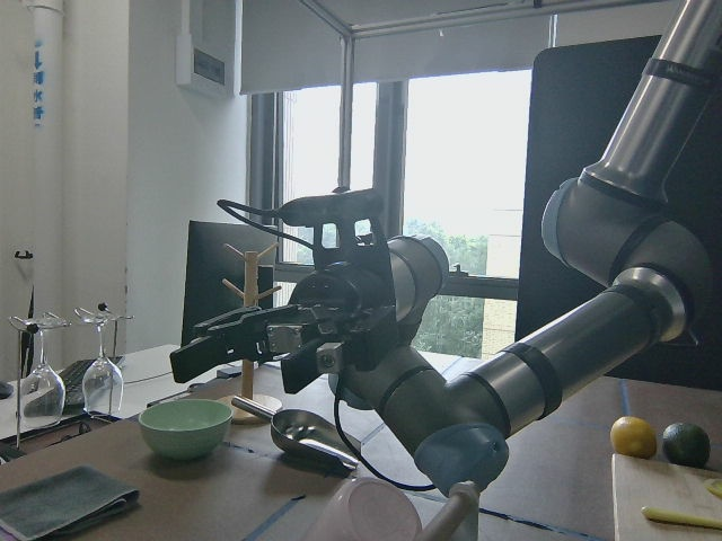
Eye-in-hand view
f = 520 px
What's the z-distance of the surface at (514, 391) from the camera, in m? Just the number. 0.47
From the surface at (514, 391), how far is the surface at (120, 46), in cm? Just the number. 240
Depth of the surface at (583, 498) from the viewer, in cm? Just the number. 69
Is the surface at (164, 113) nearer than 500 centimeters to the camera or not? yes
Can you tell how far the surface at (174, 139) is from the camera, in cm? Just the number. 258
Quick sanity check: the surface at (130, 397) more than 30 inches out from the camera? yes
